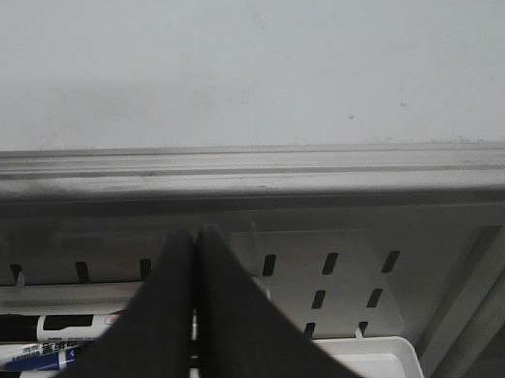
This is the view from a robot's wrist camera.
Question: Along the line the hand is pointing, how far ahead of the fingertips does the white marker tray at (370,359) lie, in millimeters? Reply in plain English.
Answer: Moving straight along its axis, the tool tip reaches the level of the white marker tray at (370,359) after 192 millimeters.

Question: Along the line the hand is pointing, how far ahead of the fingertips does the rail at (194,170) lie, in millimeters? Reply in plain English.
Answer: Moving straight along its axis, the tool tip reaches the level of the rail at (194,170) after 80 millimeters.

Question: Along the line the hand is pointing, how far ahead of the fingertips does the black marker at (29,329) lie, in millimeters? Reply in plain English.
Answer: Moving straight along its axis, the tool tip reaches the level of the black marker at (29,329) after 135 millimeters.

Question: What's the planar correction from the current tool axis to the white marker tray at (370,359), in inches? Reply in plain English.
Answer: The alignment correction needed for the white marker tray at (370,359) in the gripper frame is 5 inches right and 9 inches down.

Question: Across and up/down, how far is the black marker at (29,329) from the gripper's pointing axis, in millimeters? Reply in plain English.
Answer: Aligning the claw with the black marker at (29,329) in gripper coordinates takes 101 millimeters left and 144 millimeters down.

